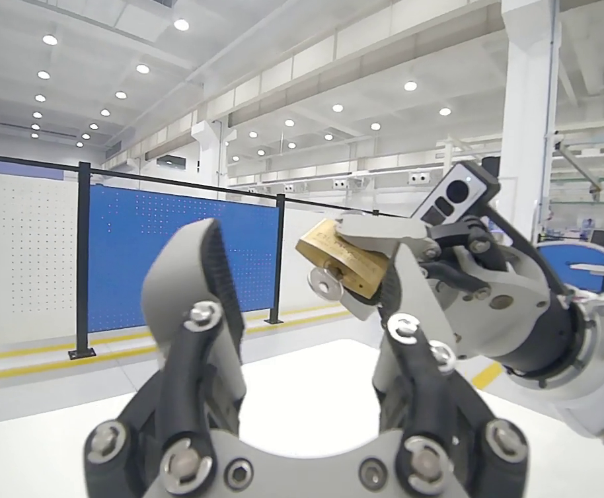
Prompt: From the camera, how far is the key at column 326, row 284? Round it. Reply in plain English.
Response: Its depth is about 16 centimeters.

Prompt: From the camera, how far is the point at column 386, row 226? Round it. Reply in plain English.
Response: Its depth is about 17 centimeters.

Prompt: From the camera, how far is the point at column 31, row 245? Round it. Reply in plain English.
Response: Its depth is about 173 centimeters.

Prompt: From the camera, how far is the point at column 474, row 312? Round it. Reply in plain English.
Response: Its depth is about 17 centimeters.

Prompt: From the camera, how far is the point at column 120, row 336? Round it. Reply in plain English.
Response: Its depth is about 206 centimeters.

Prompt: From the camera, how far is the point at column 236, row 273? Round it. Reply in plain English.
Response: Its depth is about 258 centimeters.

